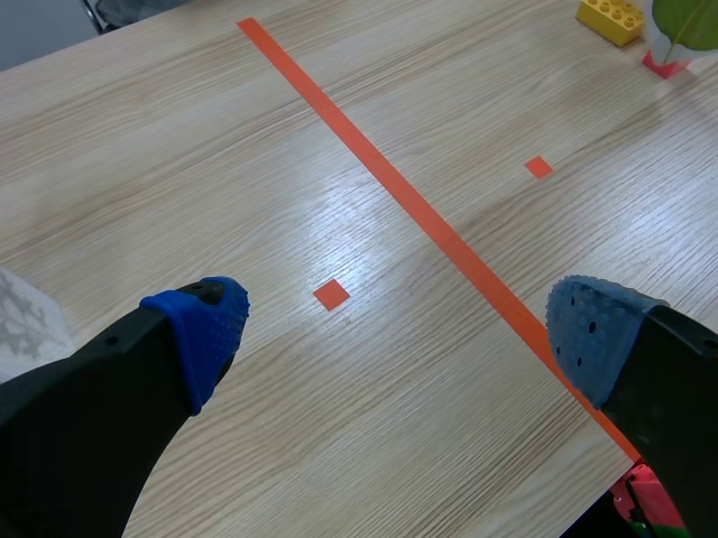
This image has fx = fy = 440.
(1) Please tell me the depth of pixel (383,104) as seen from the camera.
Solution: 40.7 cm.
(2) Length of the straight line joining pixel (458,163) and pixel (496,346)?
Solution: I get 16.3 cm.
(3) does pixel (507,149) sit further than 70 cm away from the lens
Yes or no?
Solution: No
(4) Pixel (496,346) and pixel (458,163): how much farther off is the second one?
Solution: Pixel (458,163) sits 6.9 cm further back.
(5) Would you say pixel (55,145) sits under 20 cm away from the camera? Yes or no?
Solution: No
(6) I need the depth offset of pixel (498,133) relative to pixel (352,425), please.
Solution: 10.8 cm, approximately.
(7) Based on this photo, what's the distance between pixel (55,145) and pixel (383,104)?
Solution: 29.2 cm or so.
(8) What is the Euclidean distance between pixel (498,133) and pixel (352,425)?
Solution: Looks like 28.1 cm.
